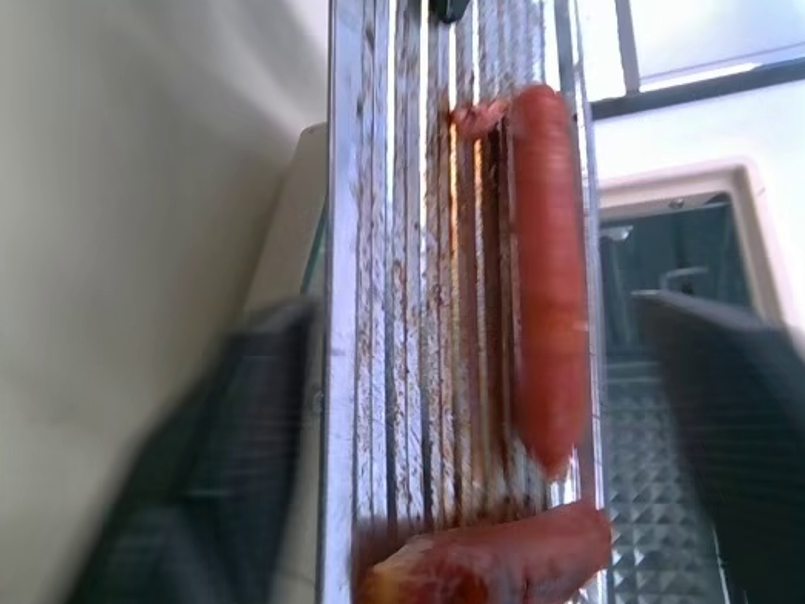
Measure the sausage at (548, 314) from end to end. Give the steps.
Real size ≈ 11.2 cm
Edge pixels: (544, 85), (552, 478)
Size in pixels = √((552 − 544)² + (478 − 85)²) = 393 px
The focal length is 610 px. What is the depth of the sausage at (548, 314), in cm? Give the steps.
Distance from the camera = focal length × real size / size in pixels = 610 × 11.2 / 393 = 17.4 cm
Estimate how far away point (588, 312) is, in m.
0.176
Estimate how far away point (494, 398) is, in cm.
16.7
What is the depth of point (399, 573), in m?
0.106
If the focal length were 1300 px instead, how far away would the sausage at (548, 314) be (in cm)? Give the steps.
Distance from the camera = focal length × real size / size in pixels = 1300 × 11.2 / 393 = 37.0 cm
